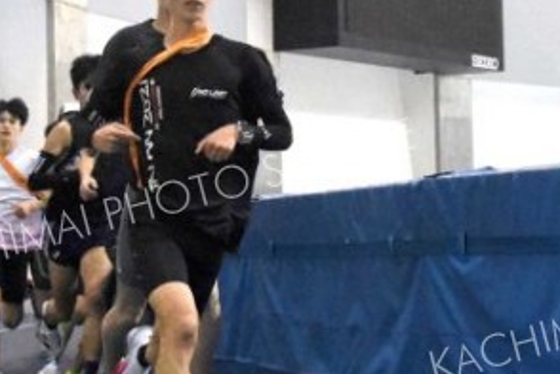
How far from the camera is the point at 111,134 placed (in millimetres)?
4562

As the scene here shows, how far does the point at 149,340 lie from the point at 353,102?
20715 mm

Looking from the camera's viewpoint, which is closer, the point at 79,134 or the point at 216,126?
the point at 216,126

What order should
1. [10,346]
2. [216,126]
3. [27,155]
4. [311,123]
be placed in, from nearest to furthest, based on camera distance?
[216,126] → [27,155] → [10,346] → [311,123]

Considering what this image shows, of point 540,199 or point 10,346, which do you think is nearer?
point 540,199

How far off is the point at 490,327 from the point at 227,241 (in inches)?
43.7

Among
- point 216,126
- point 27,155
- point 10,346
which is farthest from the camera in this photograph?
point 10,346

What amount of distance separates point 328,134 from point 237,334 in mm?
18090

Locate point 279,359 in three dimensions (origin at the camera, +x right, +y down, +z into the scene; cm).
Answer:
(0, 88, 648)

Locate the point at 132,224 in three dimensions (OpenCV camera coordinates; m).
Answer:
(-0.55, 0.14, 4.72)

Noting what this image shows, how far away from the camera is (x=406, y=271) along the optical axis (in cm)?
553

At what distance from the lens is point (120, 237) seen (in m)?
4.89

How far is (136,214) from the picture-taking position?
15.4 feet

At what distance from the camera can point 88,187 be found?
6.76 metres

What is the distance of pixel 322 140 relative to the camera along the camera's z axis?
24826mm

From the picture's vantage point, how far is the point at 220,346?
7.16 metres

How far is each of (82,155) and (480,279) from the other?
271cm

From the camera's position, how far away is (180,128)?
4595 mm

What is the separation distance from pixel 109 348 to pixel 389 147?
21080 millimetres

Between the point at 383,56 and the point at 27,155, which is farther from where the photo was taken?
the point at 383,56

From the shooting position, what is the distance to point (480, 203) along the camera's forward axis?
5.08 m

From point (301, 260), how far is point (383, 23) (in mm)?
15442

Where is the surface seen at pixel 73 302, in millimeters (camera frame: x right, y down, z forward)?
(-1318, 736, 8031)
